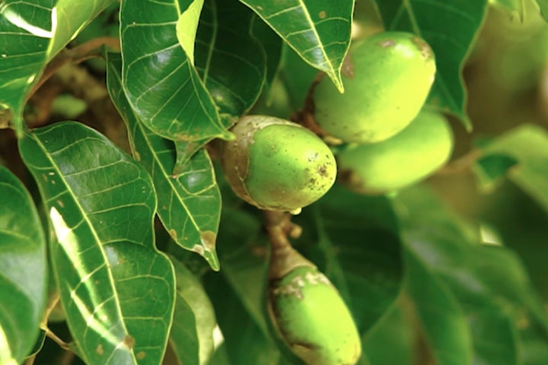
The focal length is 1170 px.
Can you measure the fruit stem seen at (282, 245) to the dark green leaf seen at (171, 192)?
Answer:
4.3 cm
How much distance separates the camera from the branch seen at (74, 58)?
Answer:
26.8 cm
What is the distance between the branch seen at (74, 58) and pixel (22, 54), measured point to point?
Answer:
3.0 cm
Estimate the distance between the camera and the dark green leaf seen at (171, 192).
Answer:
25.1 cm
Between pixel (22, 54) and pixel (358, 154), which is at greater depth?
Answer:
Pixel (358, 154)
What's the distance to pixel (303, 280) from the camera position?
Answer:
27.2 cm
